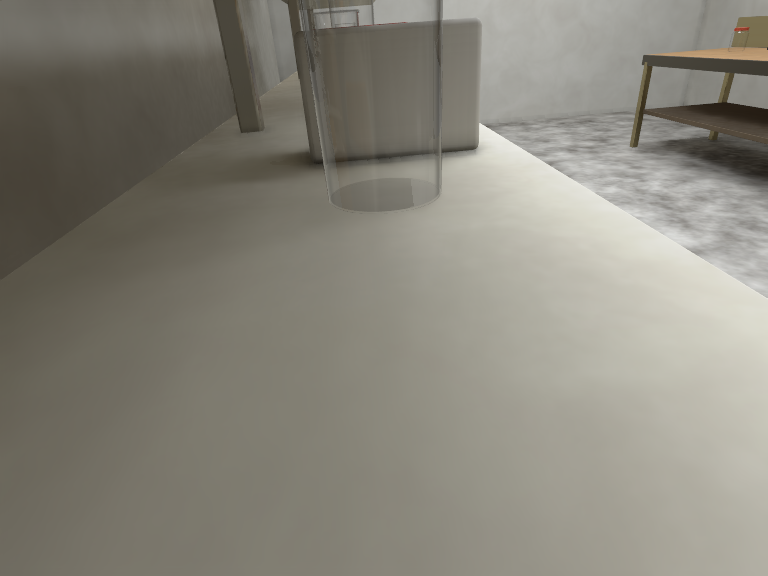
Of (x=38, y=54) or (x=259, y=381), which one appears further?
(x=38, y=54)

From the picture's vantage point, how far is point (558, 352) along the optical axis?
1.062 feet

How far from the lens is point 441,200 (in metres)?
0.632

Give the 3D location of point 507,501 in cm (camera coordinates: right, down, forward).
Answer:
(6.0, 10.5, 22.5)

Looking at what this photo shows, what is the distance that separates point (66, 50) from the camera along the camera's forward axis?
143.8 centimetres

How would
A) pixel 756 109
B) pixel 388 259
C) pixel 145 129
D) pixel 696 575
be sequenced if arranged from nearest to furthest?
pixel 696 575 → pixel 388 259 → pixel 145 129 → pixel 756 109

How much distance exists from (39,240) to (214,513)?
132.9 cm

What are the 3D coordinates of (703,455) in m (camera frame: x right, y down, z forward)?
(0.167, 0.088, 0.240)

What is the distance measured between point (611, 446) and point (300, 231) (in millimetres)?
419

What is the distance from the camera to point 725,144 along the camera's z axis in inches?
179.81

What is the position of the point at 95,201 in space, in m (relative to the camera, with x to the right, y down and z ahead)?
(-0.950, -0.285, 1.514)

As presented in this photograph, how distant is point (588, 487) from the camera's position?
0.229 metres

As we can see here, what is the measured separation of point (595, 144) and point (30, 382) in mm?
5502

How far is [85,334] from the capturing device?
0.390 meters

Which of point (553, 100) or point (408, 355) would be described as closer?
point (408, 355)

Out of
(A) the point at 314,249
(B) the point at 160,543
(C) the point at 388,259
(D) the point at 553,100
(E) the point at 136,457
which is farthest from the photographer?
(D) the point at 553,100

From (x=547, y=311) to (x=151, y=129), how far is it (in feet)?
6.904

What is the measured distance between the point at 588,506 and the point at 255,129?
1.239 m

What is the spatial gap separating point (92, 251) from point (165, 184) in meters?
0.296

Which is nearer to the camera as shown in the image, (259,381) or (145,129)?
(259,381)

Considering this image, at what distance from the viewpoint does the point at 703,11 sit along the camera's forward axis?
6.012 m

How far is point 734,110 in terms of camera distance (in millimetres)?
4154

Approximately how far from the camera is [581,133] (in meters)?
5.474
